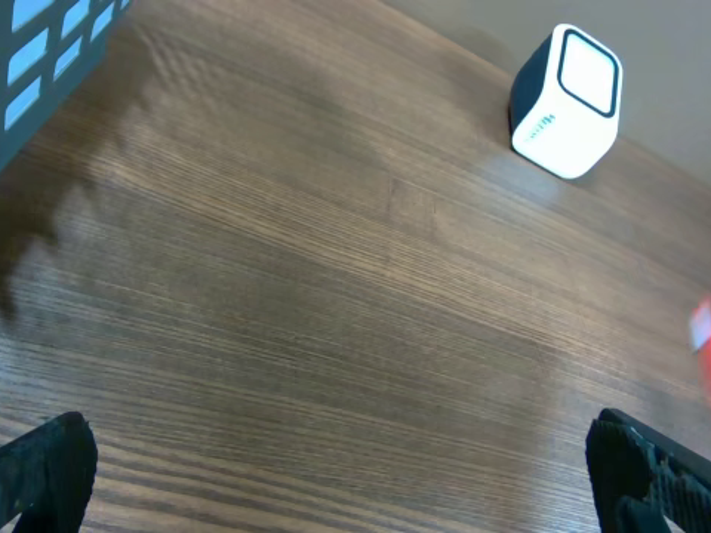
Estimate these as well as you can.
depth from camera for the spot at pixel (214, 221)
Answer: 26.1 cm
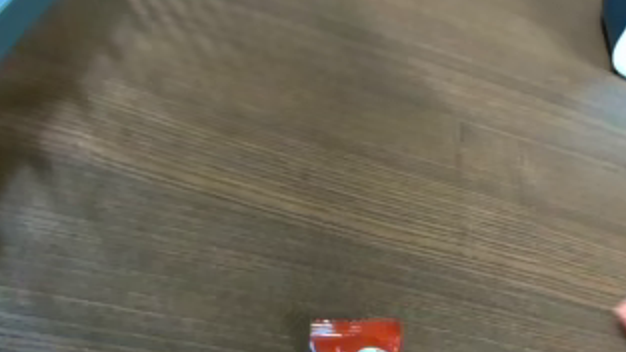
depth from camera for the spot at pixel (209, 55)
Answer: 32.1 cm
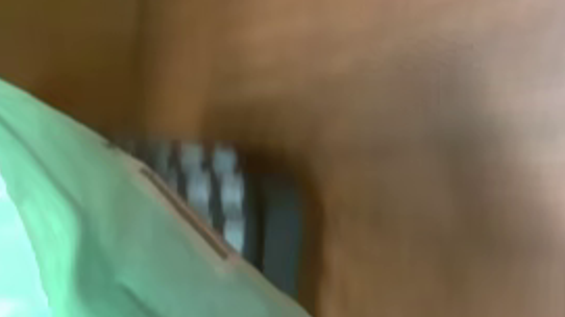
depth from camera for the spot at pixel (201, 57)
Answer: 61.0 cm
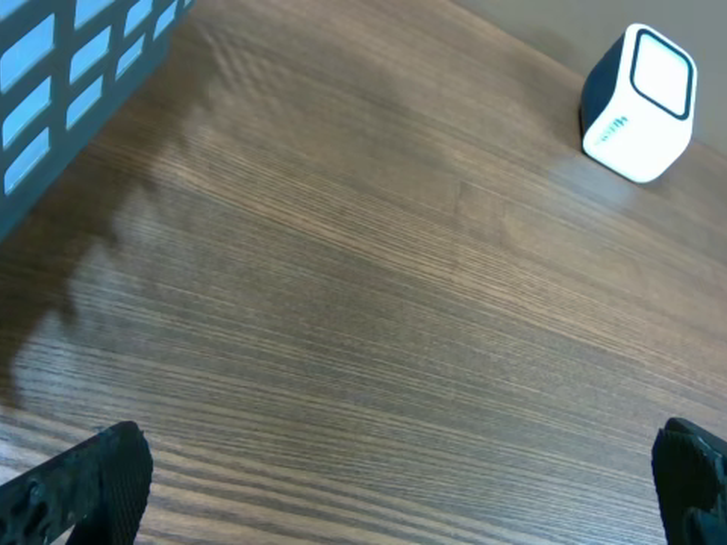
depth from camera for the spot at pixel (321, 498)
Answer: 20.1 cm
